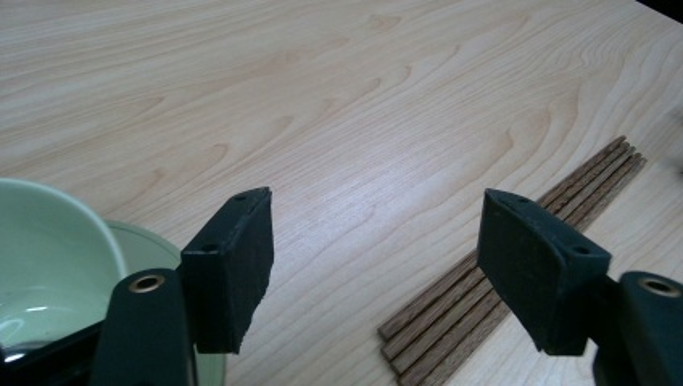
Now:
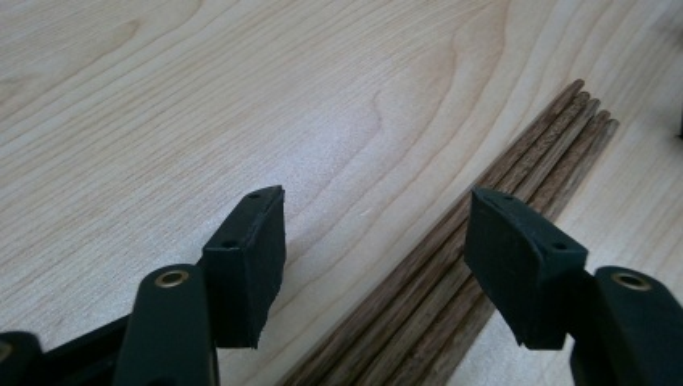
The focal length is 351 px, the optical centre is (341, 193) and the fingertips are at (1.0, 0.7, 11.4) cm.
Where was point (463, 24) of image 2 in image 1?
[552, 100]
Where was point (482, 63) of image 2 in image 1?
[565, 120]
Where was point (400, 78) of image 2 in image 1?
[520, 123]
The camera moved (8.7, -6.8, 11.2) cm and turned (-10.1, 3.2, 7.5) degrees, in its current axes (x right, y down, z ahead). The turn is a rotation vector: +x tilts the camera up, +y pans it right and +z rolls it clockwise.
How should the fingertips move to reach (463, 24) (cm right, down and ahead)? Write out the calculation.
Same point in image 1: (552, 100)
Lens distortion: small
Without the rotation = (552, 100) rotated by (10.1, -3.2, -7.5) degrees = (522, 7)
Parallax in x = 522 - 463 = 59 px
Pixels from centre = 522 - 341 = 181 px
Depth = (focal length * move right - pixels from centre * move ahead) / parallax = (351 * 8.7 - 181 * 11.2) / 59 = (3053.7 - 2027.2) / 59 = 1026.5 / 59 = 17.4 cm
Right of the camera = (x - centre x) * depth / focal length = (463 - 341) * 17.4 / 351 = 6.0 cm
Down from the camera = (y - centre y) * depth / focal length = (24 - 193) * 17.4 / 351 = -8.4 cm
From the fingertips = (right, down, depth) - fingertips = (6.0, -8.4, 17.4) - (1.0, 0.7, 11.4) = (5.0, -9.1, 6.0) cm
Between the fingers? no
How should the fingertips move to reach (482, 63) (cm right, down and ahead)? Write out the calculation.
Same point in image 1: (565, 120)
Lens distortion: small
Without the rotation = (565, 120) rotated by (10.1, -3.2, -7.5) degrees = (535, 27)
Parallax in x = 535 - 482 = 53 px
Pixels from centre = 535 - 341 = 194 px
Depth = (focal length * move right - pixels from centre * move ahead) / parallax = (351 * 8.7 - 194 * 11.2) / 53 = (3053.7 - 2172.8) / 53 = 880.9 / 53 = 16.6 cm
Right of the camera = (x - centre x) * depth / focal length = (482 - 341) * 16.6 / 351 = 6.7 cm
Down from the camera = (y - centre y) * depth / focal length = (63 - 193) * 16.6 / 351 = -6.1 cm
From the fingertips = (right, down, depth) - fingertips = (6.7, -6.1, 16.6) - (1.0, 0.7, 11.4) = (5.7, -6.8, 5.2) cm
Between the fingers? no
